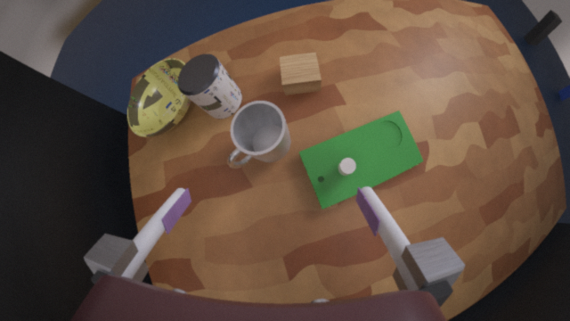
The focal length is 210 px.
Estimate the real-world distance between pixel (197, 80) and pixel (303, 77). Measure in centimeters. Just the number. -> 16.6
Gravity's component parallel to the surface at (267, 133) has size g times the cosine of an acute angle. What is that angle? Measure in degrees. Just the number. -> 90
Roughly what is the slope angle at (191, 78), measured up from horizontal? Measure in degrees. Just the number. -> 0
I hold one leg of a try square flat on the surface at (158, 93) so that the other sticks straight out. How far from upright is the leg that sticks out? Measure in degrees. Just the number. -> 40
